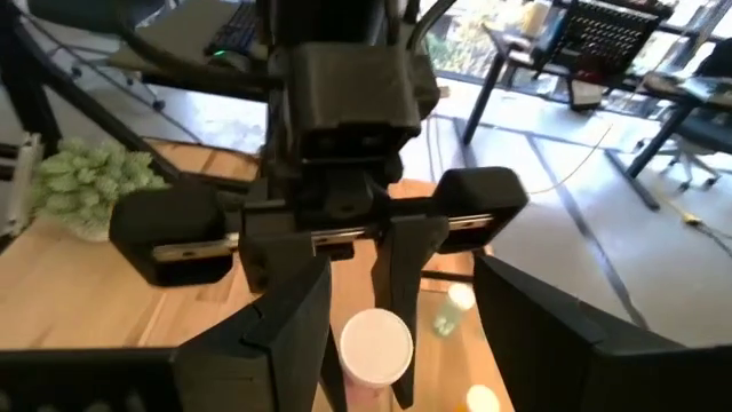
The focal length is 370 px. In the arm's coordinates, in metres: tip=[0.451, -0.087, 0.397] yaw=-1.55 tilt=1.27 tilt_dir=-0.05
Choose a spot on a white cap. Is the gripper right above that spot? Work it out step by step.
White cap: pixel (461, 295)
Spot straight below the gripper: (380, 338)
Gap right in the image ≈ 0.118 m
Gap up in the image ≈ 0.154 m
Image right, in the arm's axes = (cos(yaw), sin(yaw)) = (cos(-1.55), sin(-1.55)) = (0.021, -1.000)
Image up, in the arm's axes = (-sin(yaw), cos(yaw)) = (1.000, 0.021)
Move = gap right × image right + gap up × image up = 0.118 × (0.021, -1.000) + 0.154 × (1.000, 0.021) = (0.156, -0.115) m
Target = tip + move = (0.451, -0.087) + (0.156, -0.115) = (0.607, -0.202) m
Distance to move = √(0.156² + (-0.115)²) = 0.194 m
Lined up (within 0.02 m)? 0.194 ≥ 0.02, so no
